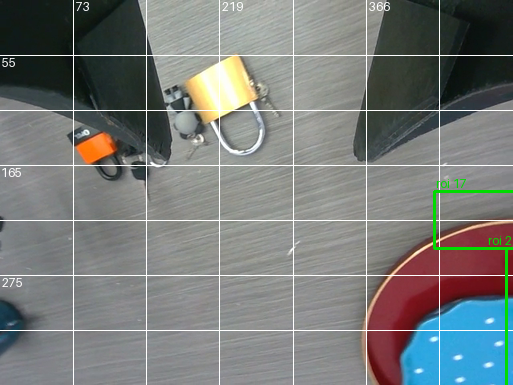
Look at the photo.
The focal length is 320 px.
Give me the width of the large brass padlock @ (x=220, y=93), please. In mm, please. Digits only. 65
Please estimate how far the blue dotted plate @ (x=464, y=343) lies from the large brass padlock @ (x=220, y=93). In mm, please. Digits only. 408
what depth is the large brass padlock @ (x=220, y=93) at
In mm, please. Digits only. 323
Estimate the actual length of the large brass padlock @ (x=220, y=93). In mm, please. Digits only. 99
